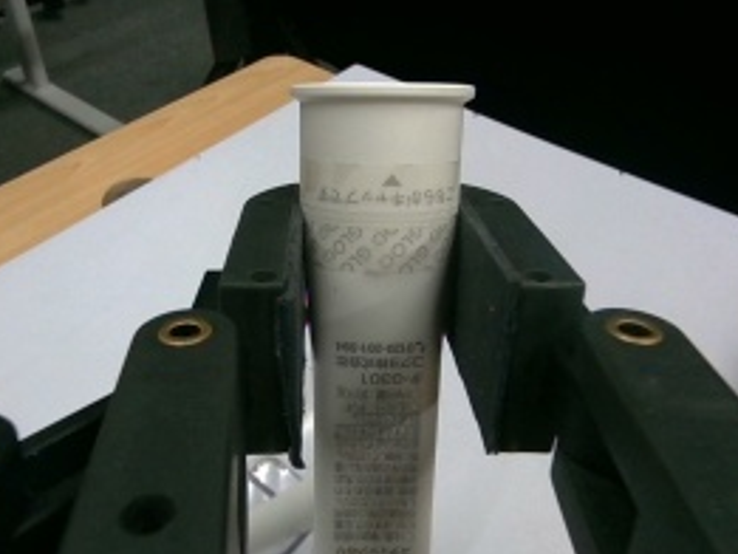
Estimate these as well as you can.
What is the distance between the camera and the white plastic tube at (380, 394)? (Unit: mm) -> About 102 mm from the camera.
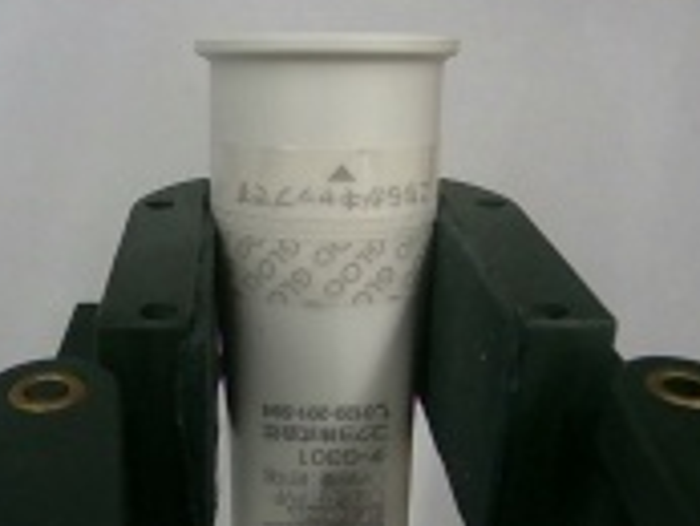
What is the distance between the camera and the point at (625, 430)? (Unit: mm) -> About 74 mm from the camera.
